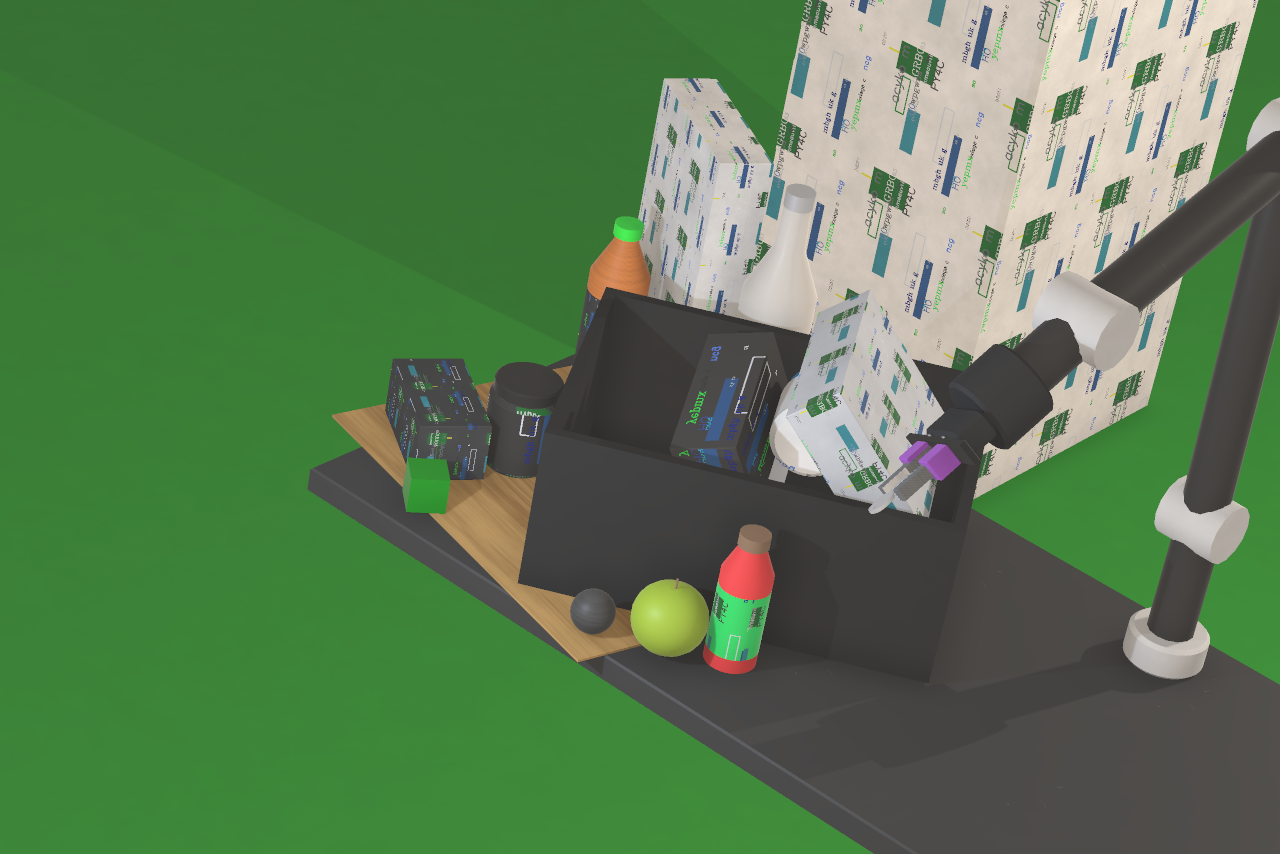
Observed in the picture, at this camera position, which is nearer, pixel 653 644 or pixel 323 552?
pixel 653 644

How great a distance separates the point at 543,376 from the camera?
360.0 cm

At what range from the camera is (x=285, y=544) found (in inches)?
196.14

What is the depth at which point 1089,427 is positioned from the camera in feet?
18.284

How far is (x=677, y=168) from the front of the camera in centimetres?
369.2

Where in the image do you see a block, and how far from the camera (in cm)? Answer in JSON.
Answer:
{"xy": [426, 485], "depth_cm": 351.6}

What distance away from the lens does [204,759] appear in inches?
178.83

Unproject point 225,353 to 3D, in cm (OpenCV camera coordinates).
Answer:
(-61.4, -10.9, 538.8)

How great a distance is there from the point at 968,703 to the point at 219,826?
1332mm

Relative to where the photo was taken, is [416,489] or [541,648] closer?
[416,489]

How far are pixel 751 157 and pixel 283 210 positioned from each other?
7.537 feet

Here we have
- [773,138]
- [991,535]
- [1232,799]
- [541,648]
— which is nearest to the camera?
[1232,799]

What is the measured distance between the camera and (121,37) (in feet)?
20.427

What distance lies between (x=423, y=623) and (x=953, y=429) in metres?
2.008

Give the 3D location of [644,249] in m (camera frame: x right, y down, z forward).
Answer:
(0.005, -0.185, 3.791)

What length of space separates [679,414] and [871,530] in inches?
14.71

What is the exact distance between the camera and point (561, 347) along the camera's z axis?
5.566 m

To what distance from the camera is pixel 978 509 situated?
5.358 m

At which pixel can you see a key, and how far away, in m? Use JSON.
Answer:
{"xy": [883, 500], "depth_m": 2.972}
